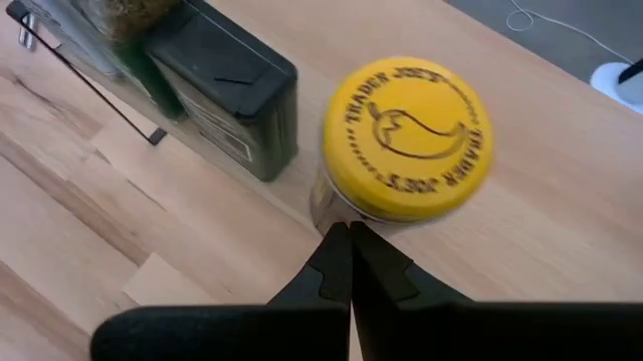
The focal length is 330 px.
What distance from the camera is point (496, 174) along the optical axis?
0.675ft

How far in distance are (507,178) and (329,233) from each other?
0.162m

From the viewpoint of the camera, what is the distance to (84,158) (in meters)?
0.341

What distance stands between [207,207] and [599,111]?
0.336 metres

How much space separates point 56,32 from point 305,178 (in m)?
0.157

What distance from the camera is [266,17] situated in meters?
0.228

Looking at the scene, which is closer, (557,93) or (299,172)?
(299,172)

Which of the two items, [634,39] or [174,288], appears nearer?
[174,288]

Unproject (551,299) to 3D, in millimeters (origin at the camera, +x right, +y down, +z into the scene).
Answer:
(133, 68, 185)

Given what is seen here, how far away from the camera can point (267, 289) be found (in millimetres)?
316

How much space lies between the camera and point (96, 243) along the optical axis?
0.318 metres

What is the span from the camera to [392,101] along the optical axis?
0.281 ft

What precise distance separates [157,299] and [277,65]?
0.907ft

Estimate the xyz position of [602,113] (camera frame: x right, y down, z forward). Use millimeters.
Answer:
(196, -47, 223)

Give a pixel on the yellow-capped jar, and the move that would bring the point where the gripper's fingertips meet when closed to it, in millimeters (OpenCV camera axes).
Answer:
(407, 141), offset (12, -29, -27)

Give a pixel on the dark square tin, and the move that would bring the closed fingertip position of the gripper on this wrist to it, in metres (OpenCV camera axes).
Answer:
(223, 88), offset (-0.046, -0.053, 0.011)

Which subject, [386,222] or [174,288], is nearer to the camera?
[386,222]

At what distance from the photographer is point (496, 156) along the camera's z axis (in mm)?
209

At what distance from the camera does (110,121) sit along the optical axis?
0.354 metres
